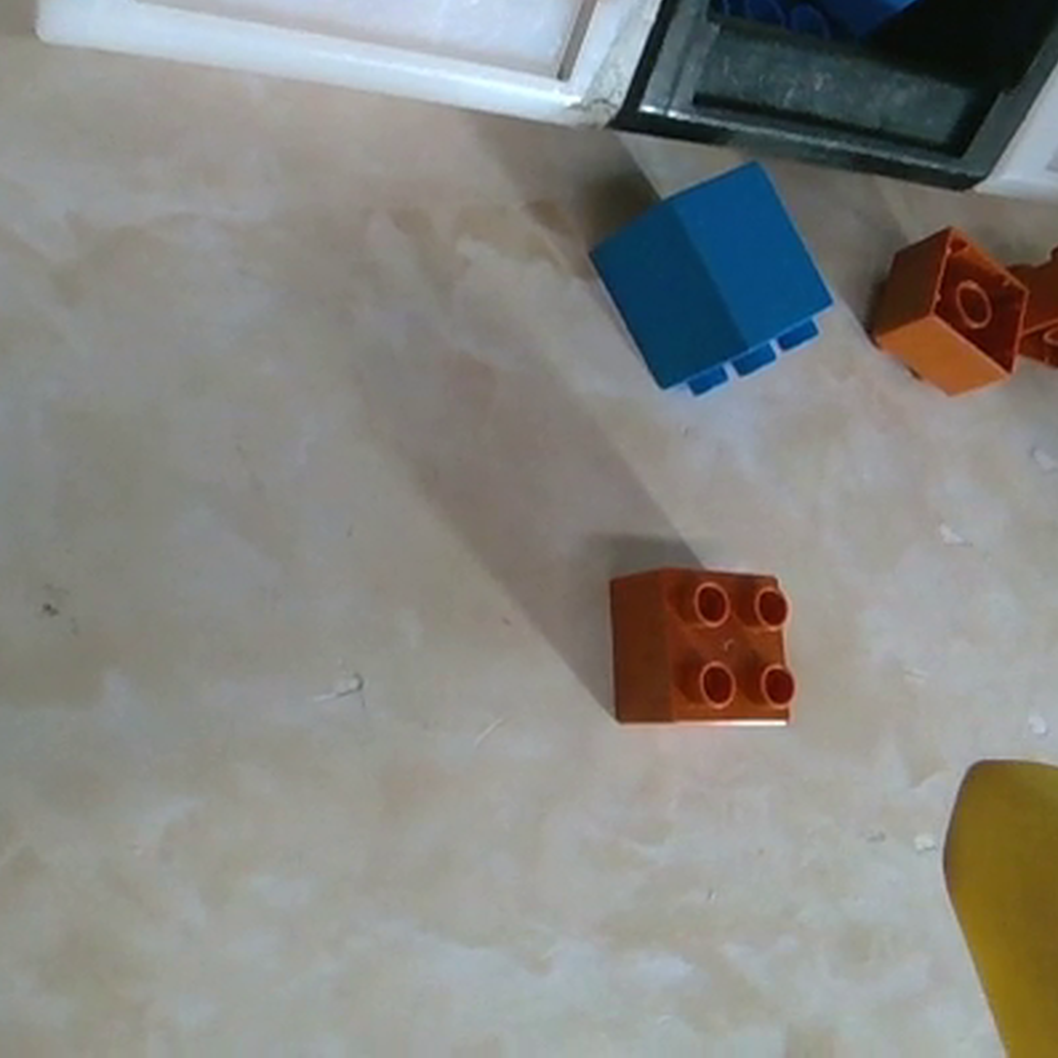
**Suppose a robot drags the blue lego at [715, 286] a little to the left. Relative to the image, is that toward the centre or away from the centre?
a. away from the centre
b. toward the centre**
b

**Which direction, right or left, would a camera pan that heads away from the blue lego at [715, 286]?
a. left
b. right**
a

